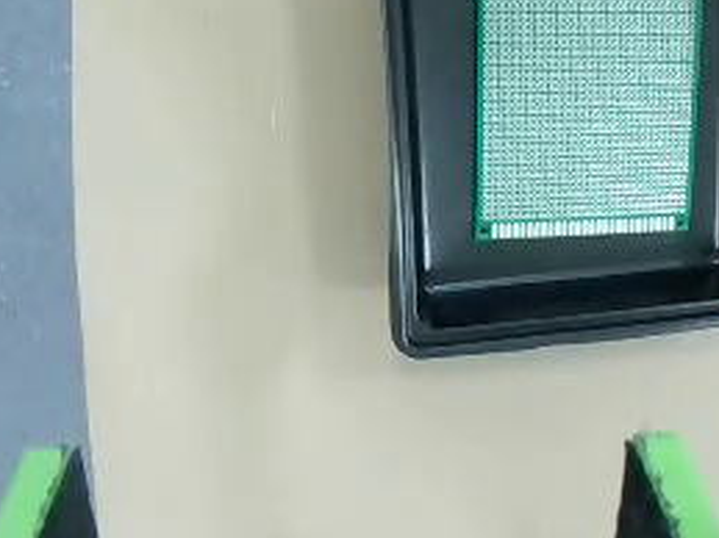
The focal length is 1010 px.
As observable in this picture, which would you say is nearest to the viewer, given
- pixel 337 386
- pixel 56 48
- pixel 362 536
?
pixel 337 386

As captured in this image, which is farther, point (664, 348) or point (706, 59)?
point (664, 348)

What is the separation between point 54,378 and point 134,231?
1.070 meters

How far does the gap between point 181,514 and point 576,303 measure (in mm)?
177

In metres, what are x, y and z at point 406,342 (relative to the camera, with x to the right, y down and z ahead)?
(0.016, 0.025, 0.331)

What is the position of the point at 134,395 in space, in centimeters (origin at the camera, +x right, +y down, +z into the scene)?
(-8.5, 4.9, 37.1)

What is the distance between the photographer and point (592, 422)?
384mm

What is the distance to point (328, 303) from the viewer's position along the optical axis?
36.0 cm

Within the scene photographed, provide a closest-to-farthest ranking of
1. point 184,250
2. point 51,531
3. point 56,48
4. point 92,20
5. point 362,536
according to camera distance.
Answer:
point 51,531 < point 92,20 < point 184,250 < point 362,536 < point 56,48

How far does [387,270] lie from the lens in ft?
1.169

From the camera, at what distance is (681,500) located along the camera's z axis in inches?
4.88

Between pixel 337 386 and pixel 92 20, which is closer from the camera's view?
pixel 92 20

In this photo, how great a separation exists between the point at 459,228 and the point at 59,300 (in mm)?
1051

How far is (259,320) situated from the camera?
361 millimetres

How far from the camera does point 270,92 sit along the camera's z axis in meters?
0.331

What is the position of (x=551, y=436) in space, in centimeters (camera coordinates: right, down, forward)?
(7.5, 6.7, 38.5)

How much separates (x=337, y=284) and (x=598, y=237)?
3.76 inches

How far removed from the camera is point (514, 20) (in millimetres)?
324

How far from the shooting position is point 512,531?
0.401 metres

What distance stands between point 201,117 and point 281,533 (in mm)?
173

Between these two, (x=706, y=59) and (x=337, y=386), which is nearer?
(x=706, y=59)

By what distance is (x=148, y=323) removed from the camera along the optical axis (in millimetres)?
360

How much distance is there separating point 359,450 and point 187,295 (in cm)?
9.1
